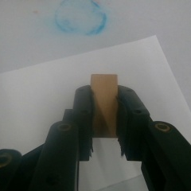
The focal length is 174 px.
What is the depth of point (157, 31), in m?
0.16
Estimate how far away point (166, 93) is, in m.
0.14
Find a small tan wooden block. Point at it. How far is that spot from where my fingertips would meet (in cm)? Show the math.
Where the fingertips would meet: pixel (103, 105), depth ~ 11.2 cm
Small tan wooden block: pixel (104, 104), depth ~ 10.0 cm
Ahead = object depth - fingertip depth = 10.0 - 11.2 = -1.2 cm
Right of the fingertips ~ 0.0 cm
Down from the fingertips ~ -0.1 cm
Straight-line distance = sqrt(ahead**2 + right**2 + down**2) = sqrt((-1.2)**2 + 0.0**2 + (-0.1)**2) = 1.2 cm
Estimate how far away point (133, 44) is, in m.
0.16
